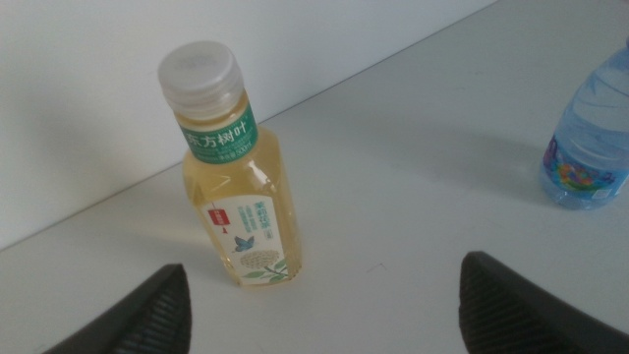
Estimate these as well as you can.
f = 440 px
Where along the depth axis is point <274, 222>, counting from the camera?
A. 287 millimetres B. 594 millimetres
A
Where along the depth axis is point <588, 129>, counting from the camera?
A. 212 millimetres B. 323 millimetres
B
Where along the depth axis is point <524, 40>, counting from the camera?
A. 913 millimetres B. 309 millimetres C. 531 millimetres D. 1568 millimetres
C
Where along the depth axis is point <237, 250>, counting from the camera?
A. 563 millimetres B. 301 millimetres
B
Where along the depth axis is point <384, 198>, counting from the camera?
A. 703 millimetres B. 405 millimetres C. 234 millimetres
B
Where along the depth axis is point <221, 312>, counting from the camera?
A. 764 millimetres B. 351 millimetres
B
I'd like the distance from the camera to point <549, 189>.
A. 540 millimetres B. 764 millimetres C. 381 millimetres
C
